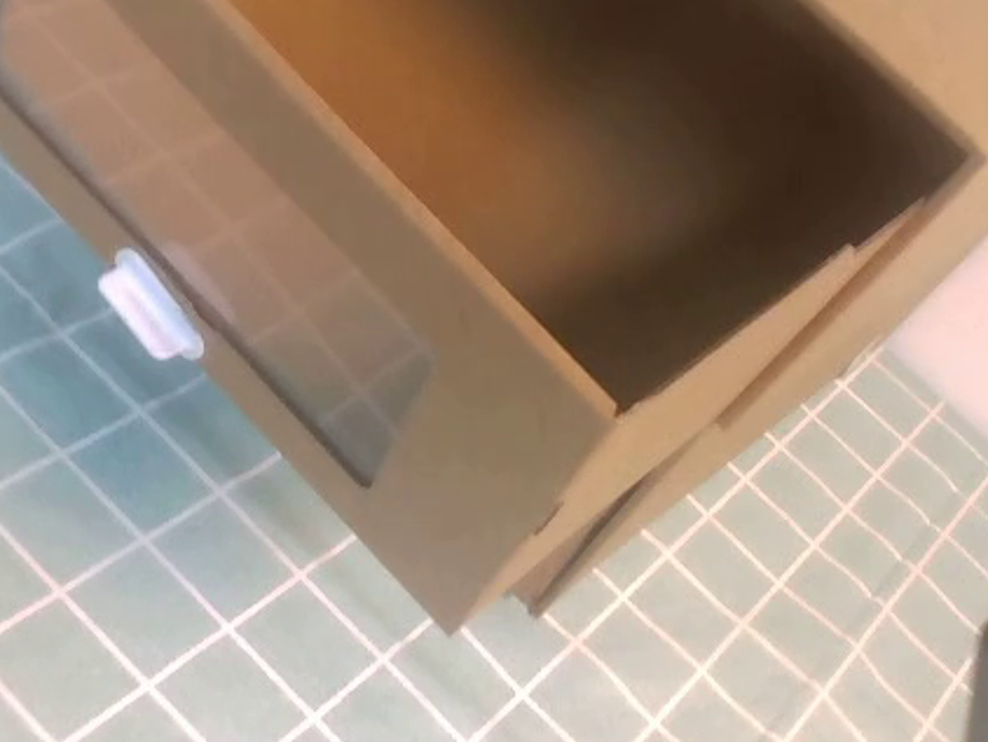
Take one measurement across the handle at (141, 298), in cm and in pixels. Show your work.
Physical span ≈ 3.5 cm
Edges: (115, 265), (188, 359)
Apparent span = √((188 - 115)² + (359 - 265)²) = 119 px
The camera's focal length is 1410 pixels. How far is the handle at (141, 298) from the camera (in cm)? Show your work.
Distance from the camera = focal length · physical span / apparent span = 1410 · 3.5 / 119 = 41.5 cm
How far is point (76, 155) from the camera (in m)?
0.44
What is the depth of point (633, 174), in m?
0.58
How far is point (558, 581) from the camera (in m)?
0.58
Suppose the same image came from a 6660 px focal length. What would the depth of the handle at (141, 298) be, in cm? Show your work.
Distance from the camera = focal length · physical span / apparent span = 6660 · 3.5 / 119 = 195.9 cm
